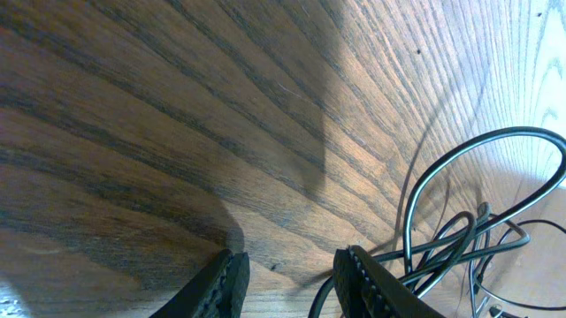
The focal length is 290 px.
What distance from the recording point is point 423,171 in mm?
173

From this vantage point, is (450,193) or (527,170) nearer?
(450,193)

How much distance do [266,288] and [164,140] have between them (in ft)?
0.247

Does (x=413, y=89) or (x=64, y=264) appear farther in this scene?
(x=413, y=89)

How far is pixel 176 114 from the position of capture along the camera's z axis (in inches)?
2.69

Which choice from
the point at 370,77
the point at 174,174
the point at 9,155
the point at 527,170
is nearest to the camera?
the point at 9,155

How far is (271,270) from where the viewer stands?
0.112m

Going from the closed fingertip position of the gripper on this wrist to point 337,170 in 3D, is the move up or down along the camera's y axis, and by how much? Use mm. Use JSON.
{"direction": "up", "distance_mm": 30}

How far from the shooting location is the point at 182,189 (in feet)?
0.249

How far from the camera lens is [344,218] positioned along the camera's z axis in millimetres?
134

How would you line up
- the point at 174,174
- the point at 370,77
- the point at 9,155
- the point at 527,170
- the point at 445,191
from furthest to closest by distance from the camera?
the point at 527,170 → the point at 445,191 → the point at 370,77 → the point at 174,174 → the point at 9,155

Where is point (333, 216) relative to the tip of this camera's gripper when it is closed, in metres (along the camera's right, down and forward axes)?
(0.022, -0.008, 0.032)

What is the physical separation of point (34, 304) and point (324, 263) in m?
0.105

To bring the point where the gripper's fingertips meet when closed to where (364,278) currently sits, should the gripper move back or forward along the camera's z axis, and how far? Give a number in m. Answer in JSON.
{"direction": "back", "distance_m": 0.025}

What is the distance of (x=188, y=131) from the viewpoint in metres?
0.072

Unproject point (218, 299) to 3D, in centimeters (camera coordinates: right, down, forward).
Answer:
(-1.7, 3.6, 7.4)

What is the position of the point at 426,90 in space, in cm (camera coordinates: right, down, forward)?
(7.0, -3.4, 14.2)

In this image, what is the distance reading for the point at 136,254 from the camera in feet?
0.243

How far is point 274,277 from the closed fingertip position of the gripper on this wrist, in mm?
25

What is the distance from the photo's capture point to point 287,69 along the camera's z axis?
0.084 meters

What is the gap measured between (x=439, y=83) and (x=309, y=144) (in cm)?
9.1

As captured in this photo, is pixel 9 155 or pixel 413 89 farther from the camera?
pixel 413 89

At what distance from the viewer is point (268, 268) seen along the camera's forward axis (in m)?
0.111

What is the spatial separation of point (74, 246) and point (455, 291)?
45.4cm

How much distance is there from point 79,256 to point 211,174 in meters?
0.036

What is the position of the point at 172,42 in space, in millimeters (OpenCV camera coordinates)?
(-25, -26, 62)
